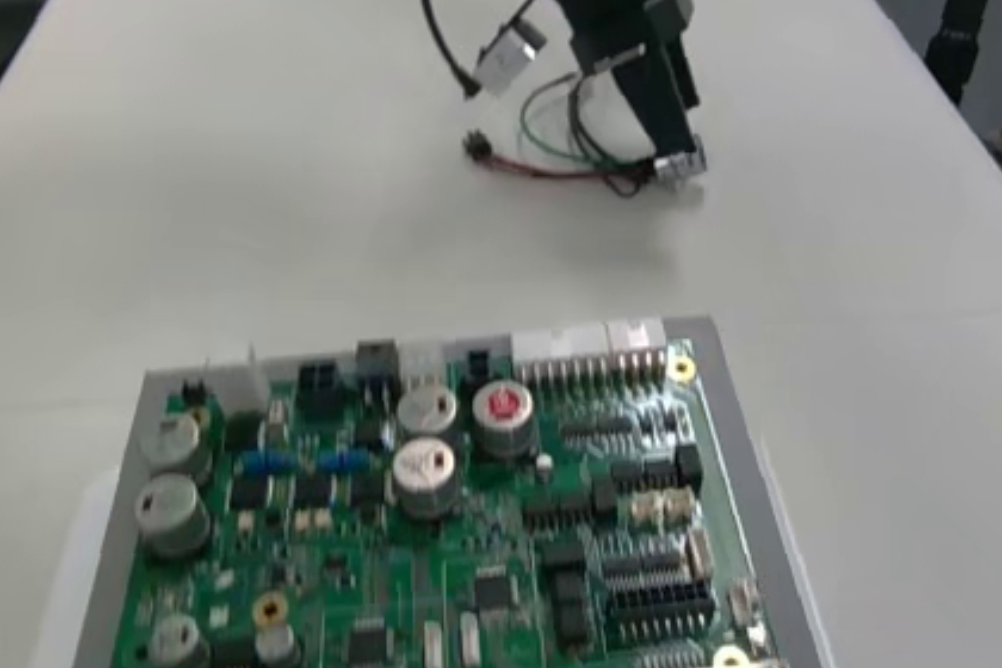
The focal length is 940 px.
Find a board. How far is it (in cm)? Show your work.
Location: (595, 597)
Edges: (120, 625), (744, 538)
Size in pixels = √((744 − 120)² + (625 − 538)²) = 630 px
True size ≈ 17.0 cm
Distance = focal length × true size ÷ size in pixels = 940 × 17.0 ÷ 630 = 25.4 cm
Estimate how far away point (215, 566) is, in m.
0.263
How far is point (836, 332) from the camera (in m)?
0.513
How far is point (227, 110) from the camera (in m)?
0.694
